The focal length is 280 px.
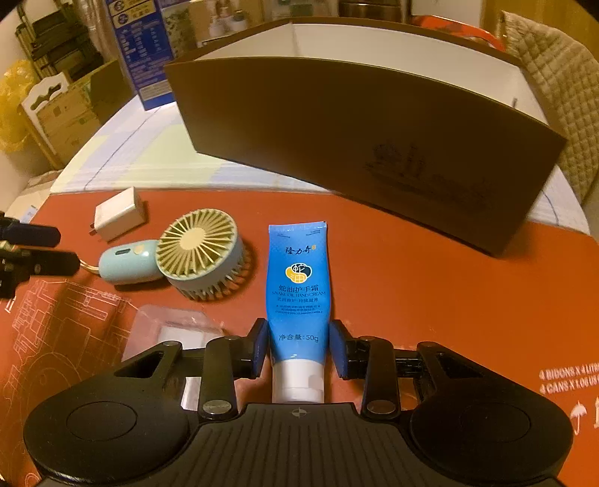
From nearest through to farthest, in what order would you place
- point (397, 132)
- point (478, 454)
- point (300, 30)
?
point (478, 454) → point (397, 132) → point (300, 30)

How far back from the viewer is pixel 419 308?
17.5cm

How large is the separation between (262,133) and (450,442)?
9.61 inches

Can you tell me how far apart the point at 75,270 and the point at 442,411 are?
226 mm

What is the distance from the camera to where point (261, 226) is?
23.0 centimetres

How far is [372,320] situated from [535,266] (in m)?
0.16

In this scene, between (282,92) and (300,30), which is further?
(300,30)

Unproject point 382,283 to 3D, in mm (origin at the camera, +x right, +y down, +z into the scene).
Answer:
(59, 16, 189)

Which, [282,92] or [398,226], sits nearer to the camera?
[282,92]

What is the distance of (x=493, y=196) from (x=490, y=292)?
0.07 meters

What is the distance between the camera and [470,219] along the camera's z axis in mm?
178

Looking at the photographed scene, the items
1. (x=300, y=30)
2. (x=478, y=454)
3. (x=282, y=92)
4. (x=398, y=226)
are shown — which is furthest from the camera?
(x=300, y=30)

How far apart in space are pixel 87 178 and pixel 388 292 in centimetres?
42.8

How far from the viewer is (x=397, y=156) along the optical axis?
17.5 cm

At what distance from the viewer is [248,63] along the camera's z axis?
0.17m

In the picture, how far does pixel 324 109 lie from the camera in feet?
0.57

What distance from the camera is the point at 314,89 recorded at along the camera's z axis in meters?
0.16

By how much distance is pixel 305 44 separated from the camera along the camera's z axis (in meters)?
0.34

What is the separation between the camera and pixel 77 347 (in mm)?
176

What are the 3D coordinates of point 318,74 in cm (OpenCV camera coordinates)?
(1.3, -12.0, 15.3)

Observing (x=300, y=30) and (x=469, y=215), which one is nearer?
(x=469, y=215)

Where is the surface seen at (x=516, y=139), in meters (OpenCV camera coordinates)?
(0.124, -0.068, 0.112)

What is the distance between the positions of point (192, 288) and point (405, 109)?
0.581 feet
